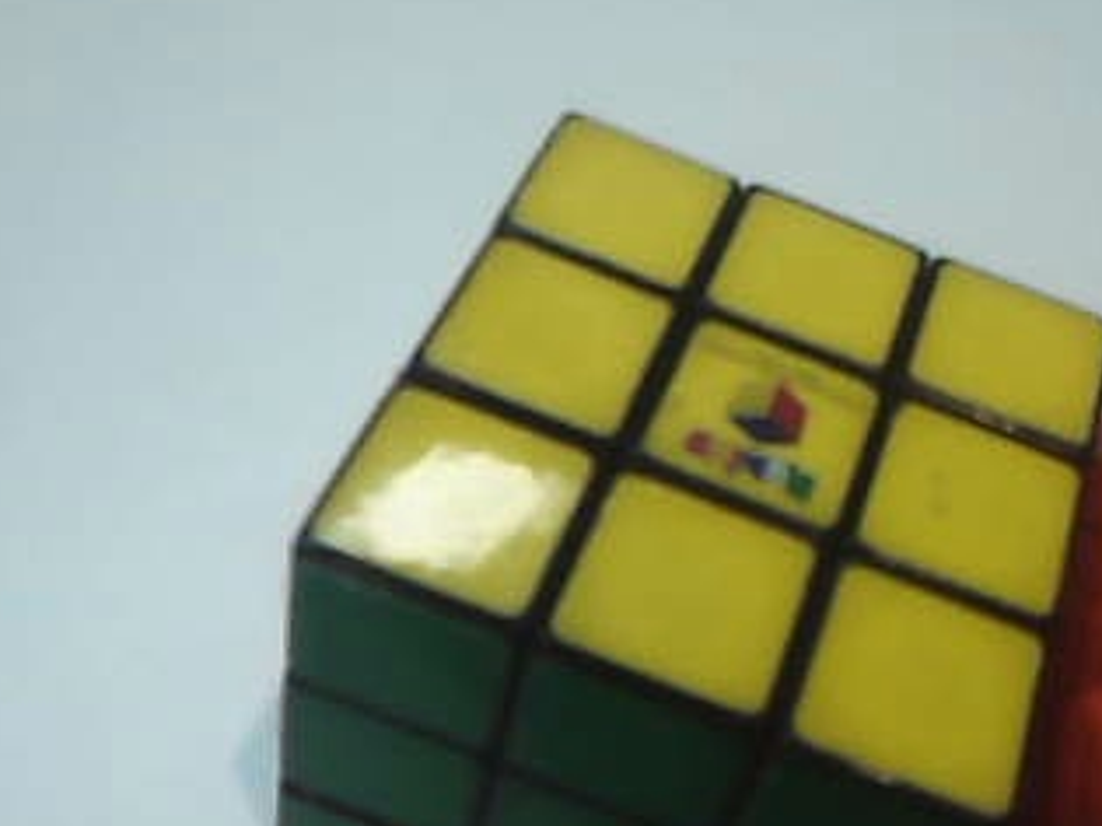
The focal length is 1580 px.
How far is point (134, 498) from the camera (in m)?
0.180
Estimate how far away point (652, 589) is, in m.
0.118
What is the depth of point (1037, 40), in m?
0.279
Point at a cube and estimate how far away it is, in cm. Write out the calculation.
Pixel: (683, 558)
Edges: (348, 458), (1026, 730)
Size in pixels = √((1026 - 348)² + (730 - 458)²) = 731 px
Actual size ≈ 5.4 cm
Distance from the camera = focal length × actual size / size in pixels = 1580 × 5.4 / 731 = 11.7 cm
